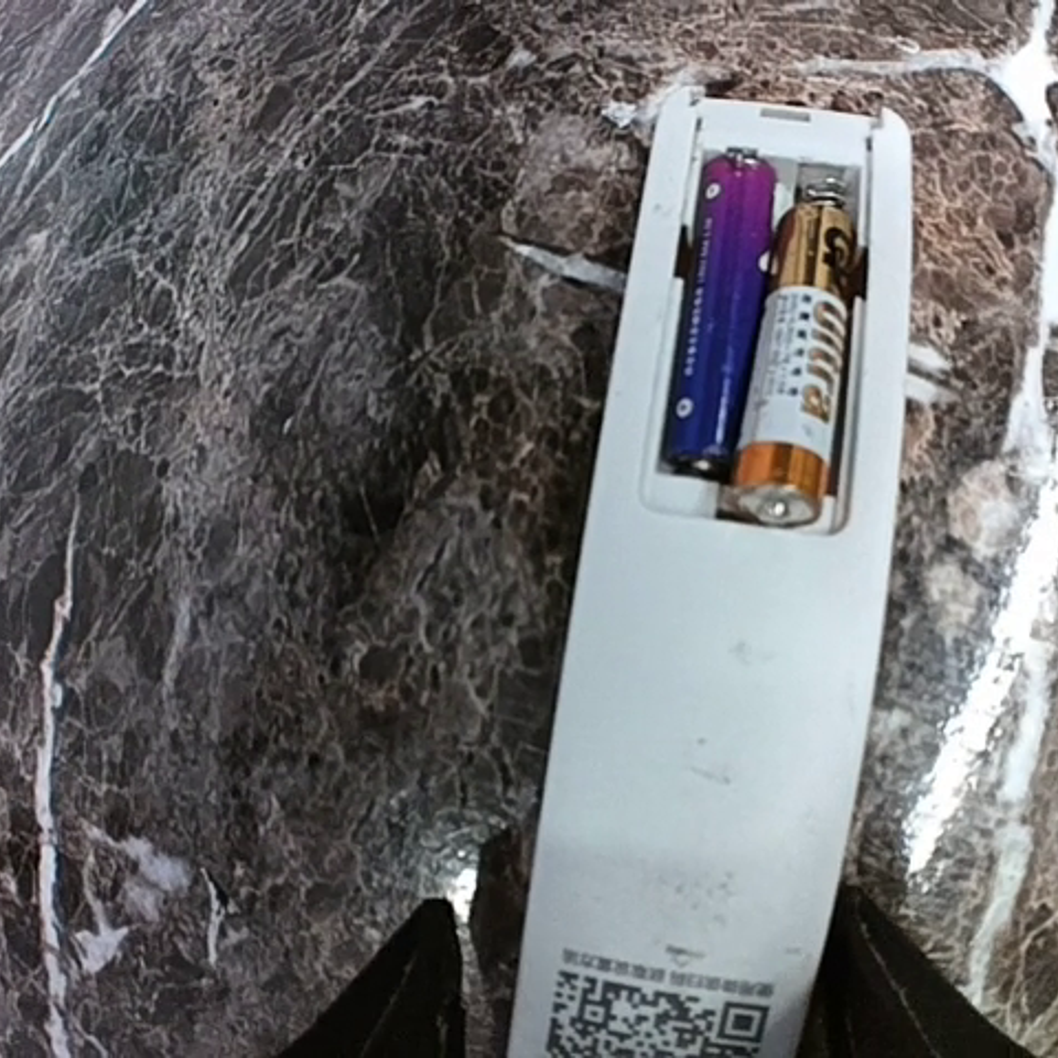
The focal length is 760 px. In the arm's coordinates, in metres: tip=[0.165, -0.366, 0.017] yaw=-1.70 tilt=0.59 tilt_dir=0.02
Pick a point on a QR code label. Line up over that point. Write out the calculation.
QR code label: pixel (646, 1028)
Where the gripper would land: (645, 932)
Offset right in the image ≈ 0.001 m
Offset up in the image ≈ -0.007 m
Image right, in the arm's axes = (cos(yaw), sin(yaw)) = (cos(-1.70), sin(-1.70)) = (-0.129, -0.992)
Image up, in the arm's axes = (-sin(yaw), cos(yaw)) = (0.992, -0.129)
Move = offset right × image right + offset up × image up = 0.001 × (-0.129, -0.992) + (-0.007) × (0.992, -0.129) = (-0.007, 0.000) m
Target = tip + move = (0.165, -0.366) + (-0.007, 0.000) = (0.158, -0.366) m
Distance to move = √((-0.007)² + 0.000²) = 0.007 m
Lined up before moving (within 0.02 m)? 0.007 < 0.02, so yes
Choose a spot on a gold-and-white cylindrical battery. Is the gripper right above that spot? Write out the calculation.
Gold-and-white cylindrical battery: pixel (803, 351)
Where the gripper would land: (645, 932)
Offset right in the image ≈ 0.021 m
Offset up in the image ≈ 0.072 m
Image right, in the arm's axes = (cos(yaw), sin(yaw)) = (cos(-1.70), sin(-1.70)) = (-0.129, -0.992)
Image up, in the arm's axes = (-sin(yaw), cos(yaw)) = (0.992, -0.129)
Move = offset right × image right + offset up × image up = 0.021 × (-0.129, -0.992) + 0.072 × (0.992, -0.129) = (0.069, -0.030) m
Target = tip + move = (0.165, -0.366) + (0.069, -0.030) = (0.234, -0.396) m
Distance to move = √(0.069² + (-0.030)²) = 0.075 m
Lined up (within 0.02 m)? 0.075 ≥ 0.02, so no
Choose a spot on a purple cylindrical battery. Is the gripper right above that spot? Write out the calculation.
Purple cylindrical battery: pixel (713, 307)
Where the gripper would land: (645, 932)
Offset right in the image ≈ 0.011 m
Offset up in the image ≈ 0.079 m
Image right, in the arm's axes = (cos(yaw), sin(yaw)) = (cos(-1.70), sin(-1.70)) = (-0.129, -0.992)
Image up, in the arm's axes = (-sin(yaw), cos(yaw)) = (0.992, -0.129)
Move = offset right × image right + offset up × image up = 0.011 × (-0.129, -0.992) + 0.079 × (0.992, -0.129) = (0.077, -0.021) m
Target = tip + move = (0.165, -0.366) + (0.077, -0.021) = (0.242, -0.387) m
Distance to move = √(0.077² + (-0.021)²) = 0.080 m
Lined up (within 0.02 m)? 0.080 ≥ 0.02, so no
